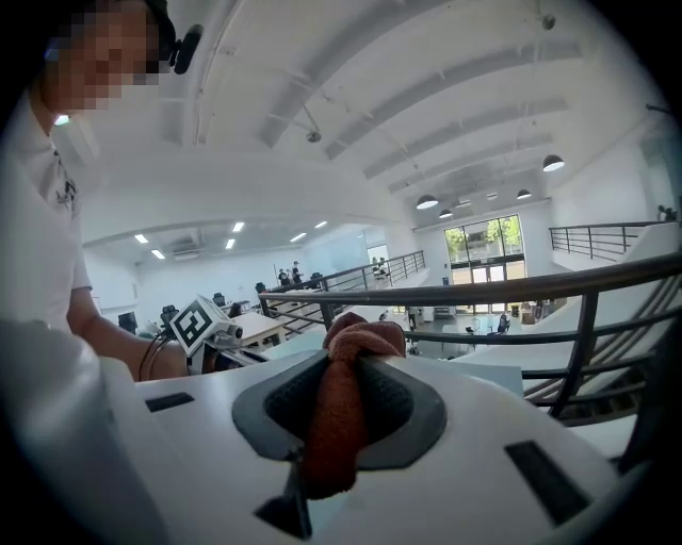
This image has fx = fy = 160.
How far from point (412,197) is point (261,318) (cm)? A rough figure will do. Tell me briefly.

distance from point (261,318) to point (412,197) is roughly 695 cm

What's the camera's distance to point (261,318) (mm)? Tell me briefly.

The range from the camera to point (261,318) is 1829 mm.

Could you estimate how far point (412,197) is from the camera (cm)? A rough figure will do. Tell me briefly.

In this image, the depth of point (412,197) is roughly 613 cm.

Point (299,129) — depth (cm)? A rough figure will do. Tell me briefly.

Seen from the camera, point (299,129) lies at a depth of 229 cm.

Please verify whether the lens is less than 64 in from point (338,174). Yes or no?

No.

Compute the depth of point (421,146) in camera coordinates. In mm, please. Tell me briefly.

In camera coordinates, point (421,146) has a depth of 3184 mm.

